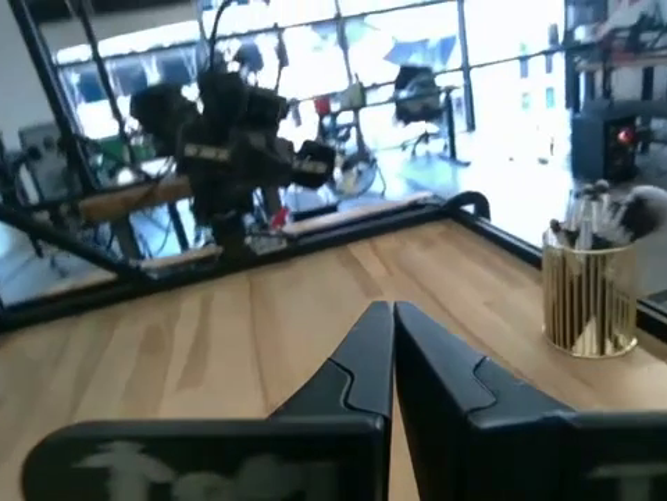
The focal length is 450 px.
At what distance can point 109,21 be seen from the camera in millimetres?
4295

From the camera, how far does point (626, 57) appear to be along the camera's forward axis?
3.152 meters

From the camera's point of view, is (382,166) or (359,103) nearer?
(359,103)

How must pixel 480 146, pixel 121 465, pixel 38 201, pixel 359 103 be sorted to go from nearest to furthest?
pixel 121 465 < pixel 38 201 < pixel 359 103 < pixel 480 146

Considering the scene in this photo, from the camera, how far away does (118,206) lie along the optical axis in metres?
1.620

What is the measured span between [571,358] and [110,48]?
16.434 ft

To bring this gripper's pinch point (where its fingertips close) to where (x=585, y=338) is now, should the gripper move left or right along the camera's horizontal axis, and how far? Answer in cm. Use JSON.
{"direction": "right", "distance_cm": 20.3}

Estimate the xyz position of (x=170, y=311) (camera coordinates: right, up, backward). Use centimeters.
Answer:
(-22.5, -8.4, -64.0)

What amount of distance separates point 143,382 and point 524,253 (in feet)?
1.560

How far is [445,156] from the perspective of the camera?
15.737 feet

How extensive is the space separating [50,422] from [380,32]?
4.878 metres

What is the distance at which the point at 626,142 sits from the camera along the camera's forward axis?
10.073 ft

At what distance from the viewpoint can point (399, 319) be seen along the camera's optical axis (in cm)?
9.4

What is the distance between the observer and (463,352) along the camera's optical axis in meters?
0.077

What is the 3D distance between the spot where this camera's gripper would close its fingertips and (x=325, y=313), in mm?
445

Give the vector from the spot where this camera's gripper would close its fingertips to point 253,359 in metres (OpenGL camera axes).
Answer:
(-0.100, -0.098, -0.377)

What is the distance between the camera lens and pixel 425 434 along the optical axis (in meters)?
0.076

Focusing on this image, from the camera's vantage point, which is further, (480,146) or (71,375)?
(480,146)

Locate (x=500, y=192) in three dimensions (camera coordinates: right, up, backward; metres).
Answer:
(1.304, 0.449, -3.455)

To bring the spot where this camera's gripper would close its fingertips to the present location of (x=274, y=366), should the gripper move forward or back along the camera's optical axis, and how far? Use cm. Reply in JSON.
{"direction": "forward", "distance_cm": 35.9}

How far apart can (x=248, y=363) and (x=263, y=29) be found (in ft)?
15.464

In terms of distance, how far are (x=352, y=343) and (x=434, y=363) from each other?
0.63 inches

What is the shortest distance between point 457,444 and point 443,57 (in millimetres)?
5239

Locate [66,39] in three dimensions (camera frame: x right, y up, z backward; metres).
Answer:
(-2.371, 1.870, -4.092)

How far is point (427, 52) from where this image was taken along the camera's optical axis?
469.5 cm

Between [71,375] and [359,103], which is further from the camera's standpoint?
[359,103]

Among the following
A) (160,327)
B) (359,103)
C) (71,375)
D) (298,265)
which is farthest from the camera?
(359,103)
